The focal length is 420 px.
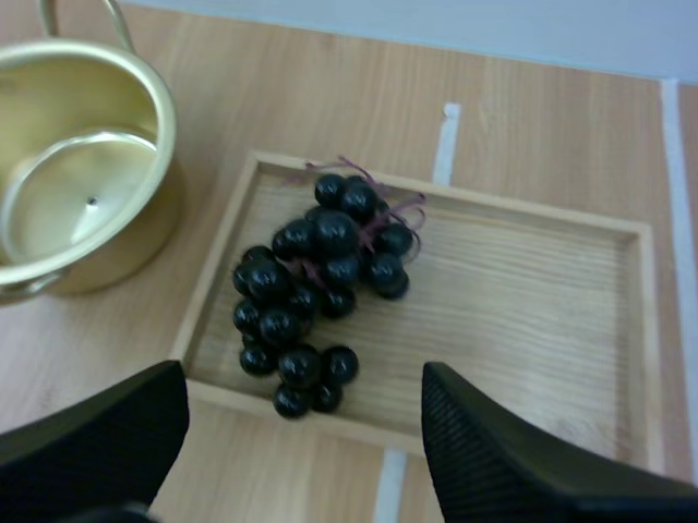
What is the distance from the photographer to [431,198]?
10.72 inches

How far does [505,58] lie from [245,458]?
348mm

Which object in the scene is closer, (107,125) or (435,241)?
(435,241)

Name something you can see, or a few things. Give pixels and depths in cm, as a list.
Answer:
- pot (76, 185): 29.9 cm
- grapes (317, 283): 22.5 cm

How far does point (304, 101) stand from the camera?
32.8 cm

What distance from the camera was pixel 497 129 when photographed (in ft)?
1.031

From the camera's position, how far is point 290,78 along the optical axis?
33.7 cm

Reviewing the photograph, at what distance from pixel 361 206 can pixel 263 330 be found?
0.276ft

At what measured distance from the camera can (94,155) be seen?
308 mm

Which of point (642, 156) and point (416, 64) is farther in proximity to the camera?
point (416, 64)

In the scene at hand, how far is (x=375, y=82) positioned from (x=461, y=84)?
6.8cm

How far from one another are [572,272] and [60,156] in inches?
14.28

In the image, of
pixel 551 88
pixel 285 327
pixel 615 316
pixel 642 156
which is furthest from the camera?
pixel 551 88

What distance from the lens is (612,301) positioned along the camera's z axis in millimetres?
254

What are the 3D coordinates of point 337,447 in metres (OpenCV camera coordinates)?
(-0.008, 0.101, 0.234)

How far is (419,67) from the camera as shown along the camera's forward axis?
33.9 centimetres

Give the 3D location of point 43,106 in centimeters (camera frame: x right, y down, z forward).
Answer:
(-20.9, -10.8, 28.3)

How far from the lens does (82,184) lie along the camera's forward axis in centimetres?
29.9
